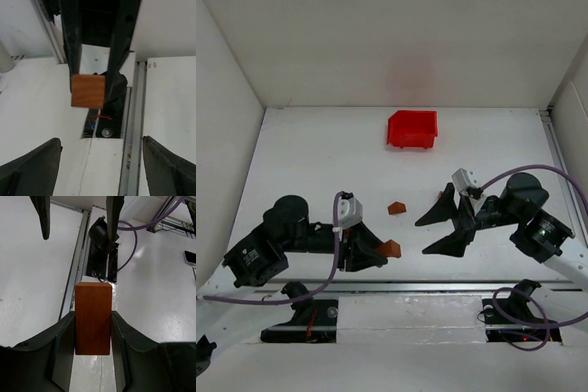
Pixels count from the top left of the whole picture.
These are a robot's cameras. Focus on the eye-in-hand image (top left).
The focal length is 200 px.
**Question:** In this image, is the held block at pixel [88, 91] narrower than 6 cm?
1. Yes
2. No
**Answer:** 1

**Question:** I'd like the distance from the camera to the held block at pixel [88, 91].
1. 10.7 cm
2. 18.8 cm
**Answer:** 2

